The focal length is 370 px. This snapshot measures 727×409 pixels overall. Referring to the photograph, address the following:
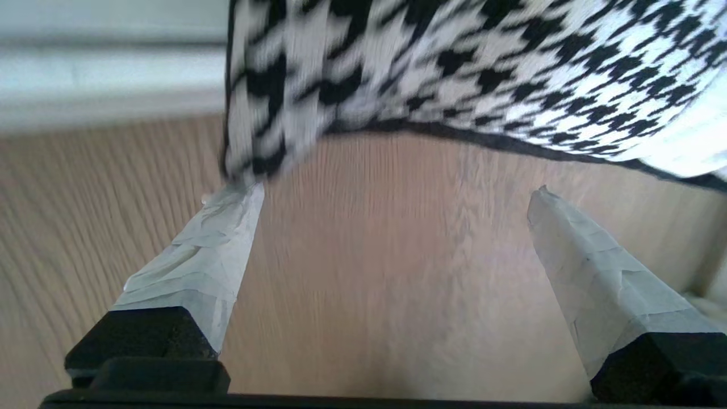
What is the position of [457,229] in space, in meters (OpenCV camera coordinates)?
(0.118, 0.030, 0.487)

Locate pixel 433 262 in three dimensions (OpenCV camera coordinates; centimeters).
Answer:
(8.5, 7.2, 47.9)

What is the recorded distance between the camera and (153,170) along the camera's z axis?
0.786 feet

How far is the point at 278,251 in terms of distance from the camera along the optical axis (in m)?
0.325

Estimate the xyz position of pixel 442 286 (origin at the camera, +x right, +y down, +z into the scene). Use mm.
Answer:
(103, 110, 513)

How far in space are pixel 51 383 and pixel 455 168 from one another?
408mm

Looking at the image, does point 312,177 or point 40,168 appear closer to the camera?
point 40,168

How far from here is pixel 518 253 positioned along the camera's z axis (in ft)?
2.045

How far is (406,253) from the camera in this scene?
17.25 inches

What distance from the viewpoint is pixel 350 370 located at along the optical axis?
0.452 meters

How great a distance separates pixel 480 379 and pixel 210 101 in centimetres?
70.8

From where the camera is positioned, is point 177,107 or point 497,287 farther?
point 497,287

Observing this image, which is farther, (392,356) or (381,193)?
(392,356)

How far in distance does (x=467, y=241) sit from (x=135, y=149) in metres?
0.412

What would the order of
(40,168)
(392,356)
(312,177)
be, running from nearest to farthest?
(40,168), (312,177), (392,356)

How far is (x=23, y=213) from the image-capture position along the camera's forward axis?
0.207 metres

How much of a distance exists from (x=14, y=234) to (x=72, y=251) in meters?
0.029

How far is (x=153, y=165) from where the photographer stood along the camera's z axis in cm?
23.8

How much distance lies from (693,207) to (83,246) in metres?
1.519

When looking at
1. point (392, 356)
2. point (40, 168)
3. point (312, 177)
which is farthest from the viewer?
point (392, 356)

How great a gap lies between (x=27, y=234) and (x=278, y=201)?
15.8 centimetres

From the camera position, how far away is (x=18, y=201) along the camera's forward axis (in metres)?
0.203

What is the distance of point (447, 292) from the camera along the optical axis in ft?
1.732
